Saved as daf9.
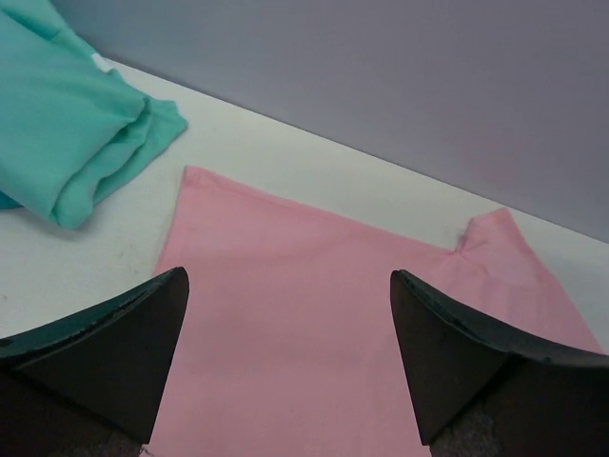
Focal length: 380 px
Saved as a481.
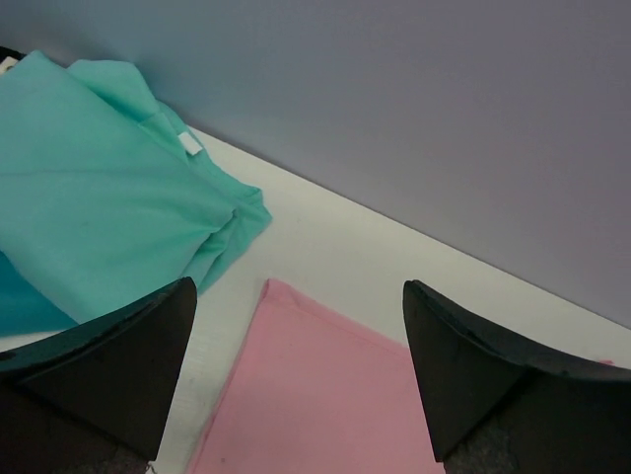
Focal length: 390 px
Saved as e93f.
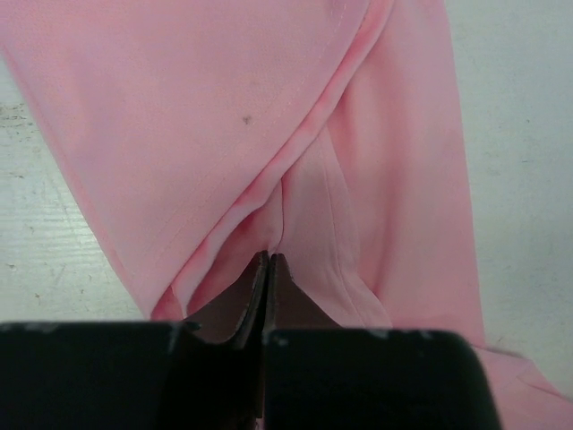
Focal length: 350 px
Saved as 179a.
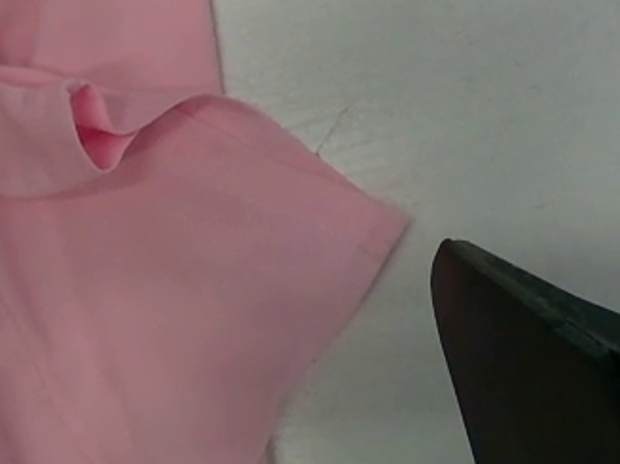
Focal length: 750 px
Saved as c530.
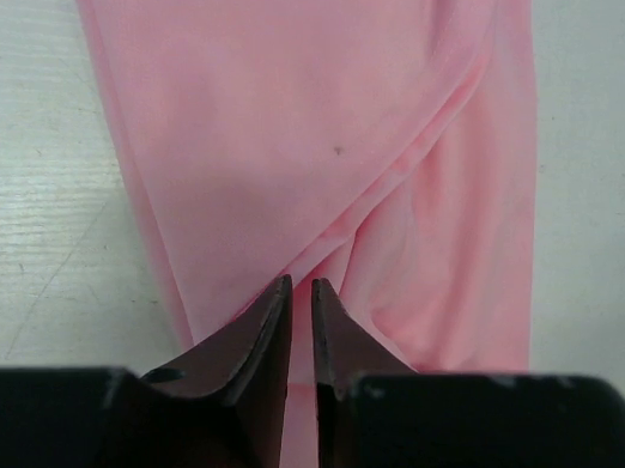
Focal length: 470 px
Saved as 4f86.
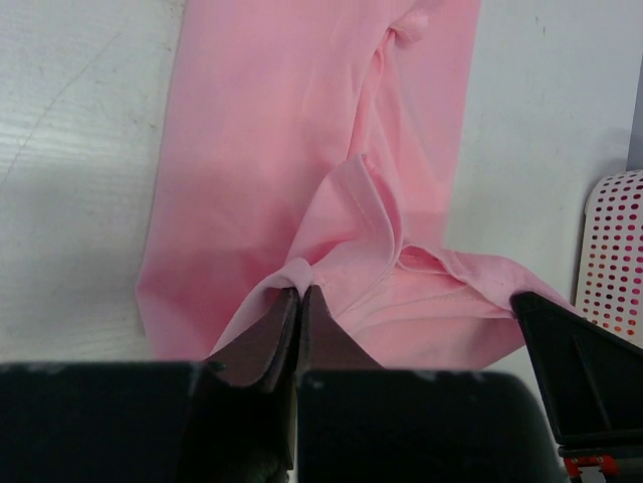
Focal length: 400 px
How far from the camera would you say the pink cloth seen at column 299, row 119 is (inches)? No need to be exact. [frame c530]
8 in or so.
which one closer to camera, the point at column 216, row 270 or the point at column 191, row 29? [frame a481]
The point at column 191, row 29, by the look of it.
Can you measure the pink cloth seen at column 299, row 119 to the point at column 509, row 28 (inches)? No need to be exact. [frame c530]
Close to 5 in.
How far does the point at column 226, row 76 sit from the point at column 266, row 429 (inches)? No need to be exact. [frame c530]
roughly 5 in
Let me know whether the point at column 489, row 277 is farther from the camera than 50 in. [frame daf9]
no
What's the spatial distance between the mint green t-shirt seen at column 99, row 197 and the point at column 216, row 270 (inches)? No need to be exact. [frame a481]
About 5 in, straight-line.
